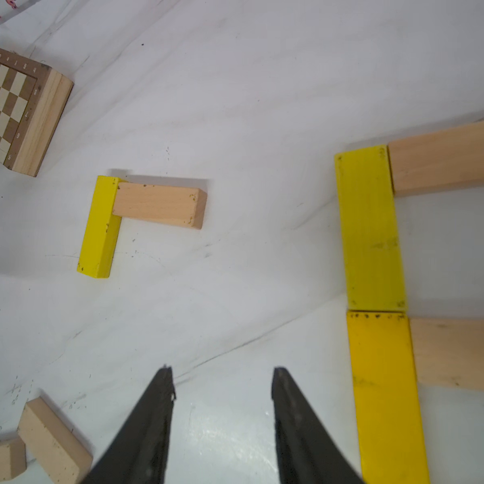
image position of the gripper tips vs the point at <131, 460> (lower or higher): higher
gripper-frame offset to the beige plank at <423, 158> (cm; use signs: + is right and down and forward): [11.2, -5.5, 8.9]
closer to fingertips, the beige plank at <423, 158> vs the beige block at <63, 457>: beige plank
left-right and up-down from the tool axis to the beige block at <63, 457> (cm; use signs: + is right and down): [-13.4, 17.6]
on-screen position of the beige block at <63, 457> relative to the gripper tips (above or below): below
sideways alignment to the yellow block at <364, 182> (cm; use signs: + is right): 8.5
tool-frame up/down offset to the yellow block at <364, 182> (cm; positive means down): -4.1
